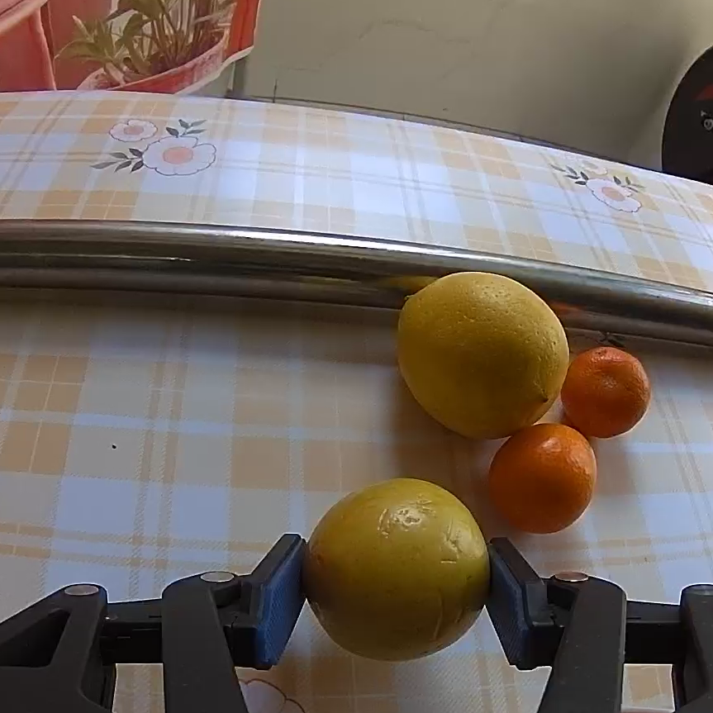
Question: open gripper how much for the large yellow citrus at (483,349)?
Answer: Around 5.5 cm

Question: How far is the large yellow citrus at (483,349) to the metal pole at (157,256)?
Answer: Around 12.5 cm

